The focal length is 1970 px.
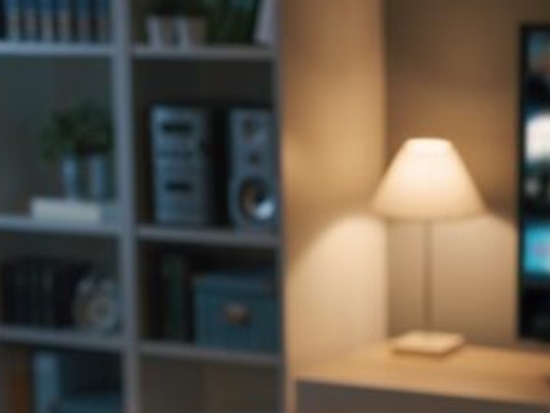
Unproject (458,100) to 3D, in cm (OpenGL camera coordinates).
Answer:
(45, 26, -484)

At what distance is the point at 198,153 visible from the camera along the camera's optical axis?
4770 millimetres

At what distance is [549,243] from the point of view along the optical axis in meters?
4.52

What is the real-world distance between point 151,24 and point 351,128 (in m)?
0.54

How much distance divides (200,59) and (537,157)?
99 centimetres

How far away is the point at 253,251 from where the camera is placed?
5106 millimetres

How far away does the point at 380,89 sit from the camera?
4939mm

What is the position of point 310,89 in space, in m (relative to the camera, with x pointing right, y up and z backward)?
(0.08, 0.28, -4.68)

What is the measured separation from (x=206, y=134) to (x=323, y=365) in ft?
2.04

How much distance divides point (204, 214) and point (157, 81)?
0.41 m

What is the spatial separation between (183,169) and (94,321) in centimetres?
52

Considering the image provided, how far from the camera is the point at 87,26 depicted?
4.87 m

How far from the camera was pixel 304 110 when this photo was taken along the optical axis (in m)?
4.66

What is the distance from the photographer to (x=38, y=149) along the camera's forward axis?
528 cm

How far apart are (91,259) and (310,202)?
0.87 metres

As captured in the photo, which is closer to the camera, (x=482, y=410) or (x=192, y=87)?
(x=482, y=410)

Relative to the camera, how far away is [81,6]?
4.86 metres

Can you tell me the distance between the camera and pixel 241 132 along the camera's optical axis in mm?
4721

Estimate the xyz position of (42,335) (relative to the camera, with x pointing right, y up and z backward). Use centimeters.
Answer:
(-59, -33, -507)
